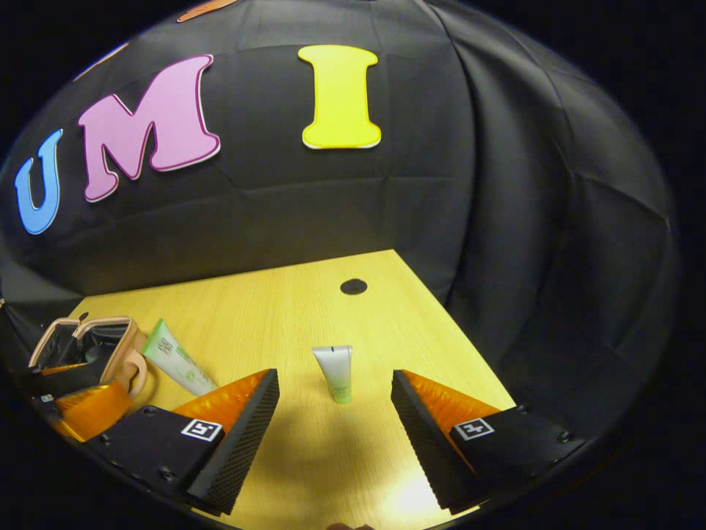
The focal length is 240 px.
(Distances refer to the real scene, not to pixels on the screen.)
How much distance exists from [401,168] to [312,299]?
15.18 inches

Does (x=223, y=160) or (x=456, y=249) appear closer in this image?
(x=223, y=160)

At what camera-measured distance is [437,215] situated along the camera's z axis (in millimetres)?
602

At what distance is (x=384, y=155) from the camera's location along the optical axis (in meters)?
0.465

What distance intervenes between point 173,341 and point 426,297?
42.0 cm

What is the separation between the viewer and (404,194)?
538 mm

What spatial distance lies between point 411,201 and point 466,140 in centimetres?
26.1

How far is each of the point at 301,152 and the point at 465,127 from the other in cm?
43.3

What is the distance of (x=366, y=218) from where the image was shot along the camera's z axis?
55.0 centimetres

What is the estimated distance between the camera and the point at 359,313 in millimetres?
412

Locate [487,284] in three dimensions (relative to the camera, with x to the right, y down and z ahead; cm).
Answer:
(40.3, 6.2, 62.1)

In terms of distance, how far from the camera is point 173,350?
0.608 feet

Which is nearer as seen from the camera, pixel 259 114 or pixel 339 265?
pixel 259 114

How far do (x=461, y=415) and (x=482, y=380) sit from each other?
23.8cm

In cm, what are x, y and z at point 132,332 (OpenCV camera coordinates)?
(-39.0, 13.5, 26.4)

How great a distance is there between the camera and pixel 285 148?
0.393 metres

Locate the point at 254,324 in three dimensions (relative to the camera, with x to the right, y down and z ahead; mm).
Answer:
(-178, 124, 387)

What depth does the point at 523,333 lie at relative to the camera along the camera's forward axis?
0.534 metres

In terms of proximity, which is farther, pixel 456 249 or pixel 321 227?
pixel 456 249

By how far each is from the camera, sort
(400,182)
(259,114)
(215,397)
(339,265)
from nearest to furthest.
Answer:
(215,397) < (259,114) < (400,182) < (339,265)

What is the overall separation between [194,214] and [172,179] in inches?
4.03

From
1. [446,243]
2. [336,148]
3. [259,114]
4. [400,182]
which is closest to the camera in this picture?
[259,114]

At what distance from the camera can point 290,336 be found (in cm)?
36.3
